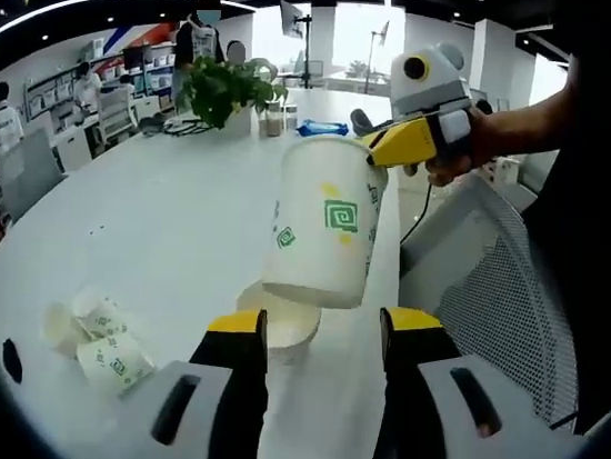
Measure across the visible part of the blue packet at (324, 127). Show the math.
Actual span ≈ 16.9 cm
Edges: (299, 127), (347, 127)
Span in pixels = 347 - 299 = 48 px
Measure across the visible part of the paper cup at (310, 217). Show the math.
Actual span ≈ 5.7 cm
Edges: (275, 210), (376, 231)
Span in pixels = sqrt((376 - 275)^2 + (231 - 210)^2) = 103 px
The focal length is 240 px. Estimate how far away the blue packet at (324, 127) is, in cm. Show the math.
Distance = focal length * actual span / span in pixels = 240 * 16.9 / 48 = 84.5 cm
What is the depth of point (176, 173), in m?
0.559
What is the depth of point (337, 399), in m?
0.182
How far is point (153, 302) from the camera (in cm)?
25.1
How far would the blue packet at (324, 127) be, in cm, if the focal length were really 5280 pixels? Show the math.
Distance = focal length * actual span / span in pixels = 5280 * 16.9 / 48 = 1859.0 cm
